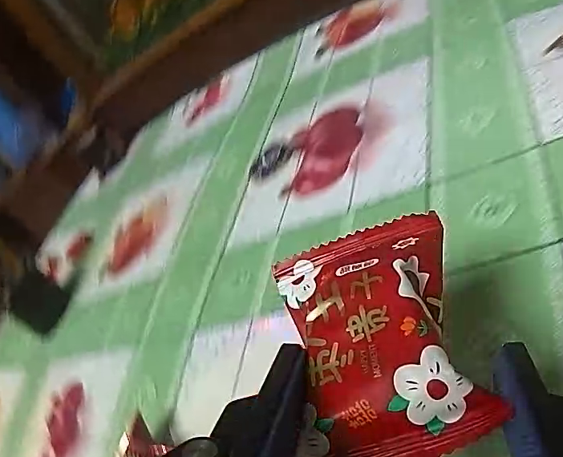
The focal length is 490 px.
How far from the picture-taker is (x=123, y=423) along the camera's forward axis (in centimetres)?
27.4

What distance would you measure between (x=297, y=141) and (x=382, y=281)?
0.24m

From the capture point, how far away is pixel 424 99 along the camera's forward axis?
0.29 m

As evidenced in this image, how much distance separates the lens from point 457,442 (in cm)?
9.7

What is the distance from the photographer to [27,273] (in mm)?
419

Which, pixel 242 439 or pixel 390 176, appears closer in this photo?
pixel 242 439

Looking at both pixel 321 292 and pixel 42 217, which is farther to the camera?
pixel 42 217

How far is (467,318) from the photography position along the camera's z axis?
0.577 feet

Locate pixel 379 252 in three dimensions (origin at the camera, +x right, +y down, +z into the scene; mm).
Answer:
(27, 7, 136)

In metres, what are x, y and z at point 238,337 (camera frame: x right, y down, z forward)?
(-0.024, 0.056, 0.253)

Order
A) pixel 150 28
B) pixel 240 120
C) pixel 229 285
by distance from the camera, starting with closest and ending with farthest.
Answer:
1. pixel 229 285
2. pixel 240 120
3. pixel 150 28

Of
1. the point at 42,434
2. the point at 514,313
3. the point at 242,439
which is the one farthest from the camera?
the point at 42,434

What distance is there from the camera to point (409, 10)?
1.291 ft

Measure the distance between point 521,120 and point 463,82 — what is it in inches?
2.52

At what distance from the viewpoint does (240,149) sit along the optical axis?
0.41 m

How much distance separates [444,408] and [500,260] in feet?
0.33

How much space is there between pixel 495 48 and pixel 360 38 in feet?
0.51

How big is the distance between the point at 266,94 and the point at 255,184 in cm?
14.2

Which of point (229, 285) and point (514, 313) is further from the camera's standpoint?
point (229, 285)

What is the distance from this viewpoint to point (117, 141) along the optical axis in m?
0.64

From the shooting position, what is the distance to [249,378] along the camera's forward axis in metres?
0.23

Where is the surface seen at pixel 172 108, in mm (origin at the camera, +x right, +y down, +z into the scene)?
(-149, -155, 632)

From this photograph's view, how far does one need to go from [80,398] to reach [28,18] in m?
1.35
